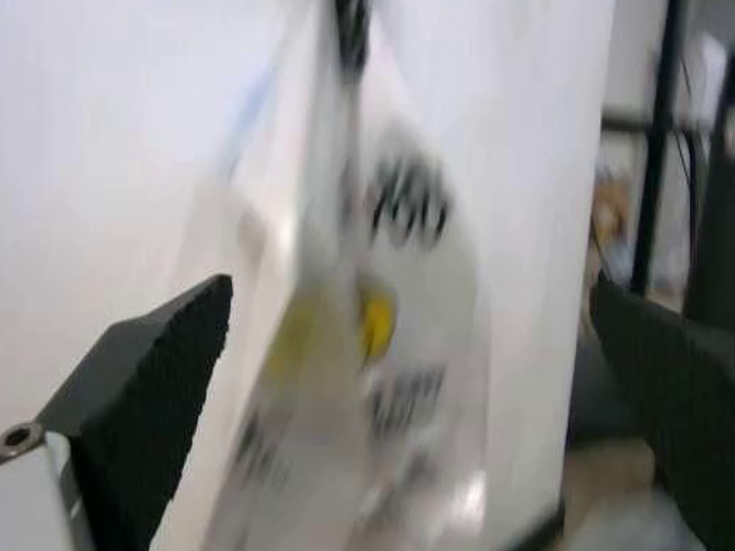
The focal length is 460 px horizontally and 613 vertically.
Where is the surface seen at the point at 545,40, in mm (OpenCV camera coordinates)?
(219, -216, 562)

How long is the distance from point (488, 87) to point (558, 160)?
0.18 m

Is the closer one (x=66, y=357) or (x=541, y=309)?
(x=66, y=357)

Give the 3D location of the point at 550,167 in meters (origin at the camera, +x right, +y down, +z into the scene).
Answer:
(0.243, -0.106, 0.606)

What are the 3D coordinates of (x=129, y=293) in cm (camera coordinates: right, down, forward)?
(-15.2, 0.9, 29.3)

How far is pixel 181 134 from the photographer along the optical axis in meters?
0.30

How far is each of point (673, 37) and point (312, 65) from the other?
145.6 cm

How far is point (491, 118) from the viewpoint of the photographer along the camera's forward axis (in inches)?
20.14

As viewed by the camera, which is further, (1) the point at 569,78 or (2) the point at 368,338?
(1) the point at 569,78

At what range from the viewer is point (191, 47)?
0.30m

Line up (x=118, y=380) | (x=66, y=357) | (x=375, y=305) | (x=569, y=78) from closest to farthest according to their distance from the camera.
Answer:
(x=118, y=380), (x=66, y=357), (x=375, y=305), (x=569, y=78)

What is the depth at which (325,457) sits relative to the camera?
0.974ft

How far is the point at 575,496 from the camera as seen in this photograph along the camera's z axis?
88.5 centimetres

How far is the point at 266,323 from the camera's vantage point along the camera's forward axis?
0.26 metres

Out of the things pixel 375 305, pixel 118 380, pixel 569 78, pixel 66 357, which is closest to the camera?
pixel 118 380

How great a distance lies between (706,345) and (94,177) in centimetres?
29.9

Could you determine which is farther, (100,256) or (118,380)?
(100,256)

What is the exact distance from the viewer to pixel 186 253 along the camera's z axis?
31.3cm

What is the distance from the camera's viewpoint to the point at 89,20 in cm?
26.3

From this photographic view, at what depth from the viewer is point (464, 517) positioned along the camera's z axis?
0.45m

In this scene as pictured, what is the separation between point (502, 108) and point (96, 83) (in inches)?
16.03

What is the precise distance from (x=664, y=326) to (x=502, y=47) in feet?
1.52

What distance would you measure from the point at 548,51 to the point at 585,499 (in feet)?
2.15
